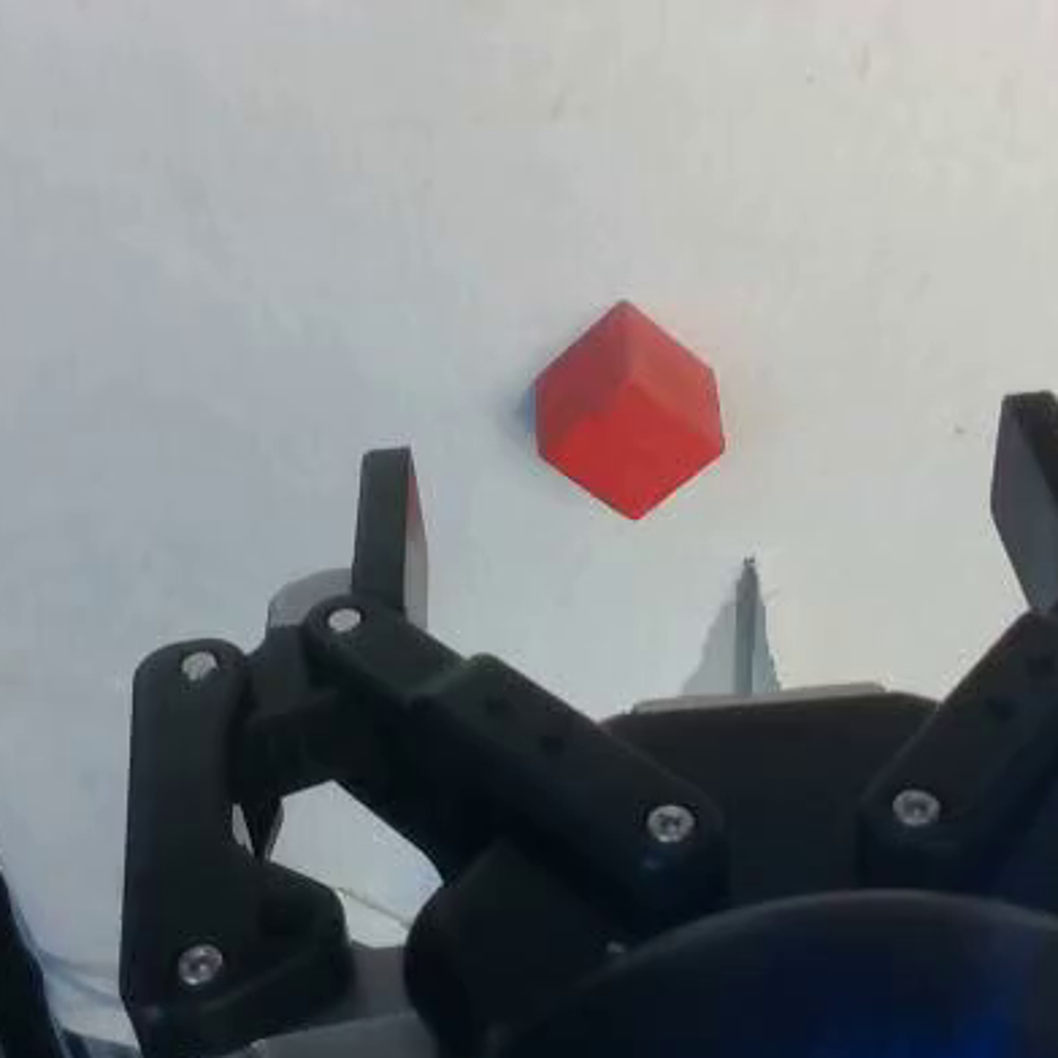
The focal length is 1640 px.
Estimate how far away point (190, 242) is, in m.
0.596
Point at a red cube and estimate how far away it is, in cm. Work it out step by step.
Position in the image: (626, 407)
Edges: (569, 350), (685, 478)
Apparent size = √((685 − 569)² + (478 − 350)²) = 173 px
Actual size ≈ 6.6 cm
Distance = focal length × actual size / apparent size = 1640 × 6.6 / 173 = 62.6 cm
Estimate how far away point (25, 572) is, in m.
0.713
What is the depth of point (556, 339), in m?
0.624
